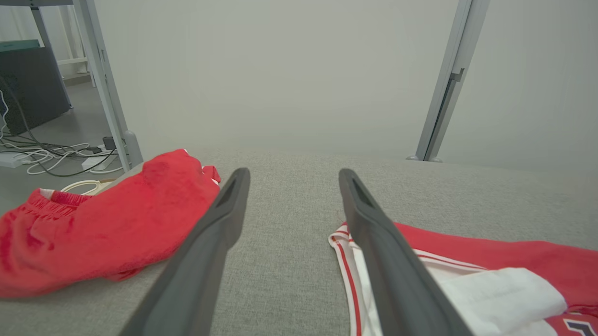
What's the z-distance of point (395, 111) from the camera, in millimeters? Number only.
657
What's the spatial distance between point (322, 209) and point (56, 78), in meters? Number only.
2.116
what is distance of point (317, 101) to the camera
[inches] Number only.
26.5
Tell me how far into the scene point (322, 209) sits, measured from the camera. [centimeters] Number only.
28.7
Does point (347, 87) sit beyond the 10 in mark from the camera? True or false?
true
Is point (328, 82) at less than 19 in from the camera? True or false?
false
